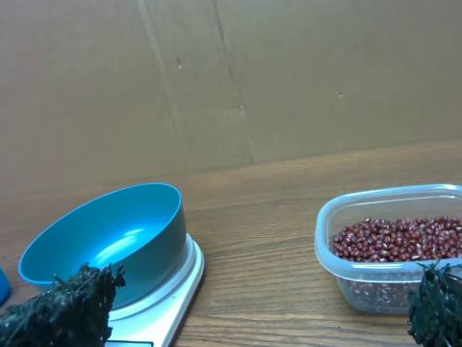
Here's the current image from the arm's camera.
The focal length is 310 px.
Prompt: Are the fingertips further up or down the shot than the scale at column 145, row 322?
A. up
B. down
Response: A.

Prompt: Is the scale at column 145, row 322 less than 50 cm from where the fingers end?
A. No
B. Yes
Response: B.

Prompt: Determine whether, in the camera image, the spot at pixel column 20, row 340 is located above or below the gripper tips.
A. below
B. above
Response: A.

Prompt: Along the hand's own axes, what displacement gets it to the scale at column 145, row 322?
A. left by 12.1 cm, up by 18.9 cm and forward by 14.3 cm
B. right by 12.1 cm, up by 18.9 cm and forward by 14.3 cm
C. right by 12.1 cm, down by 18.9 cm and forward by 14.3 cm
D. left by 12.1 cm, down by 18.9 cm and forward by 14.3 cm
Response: D.

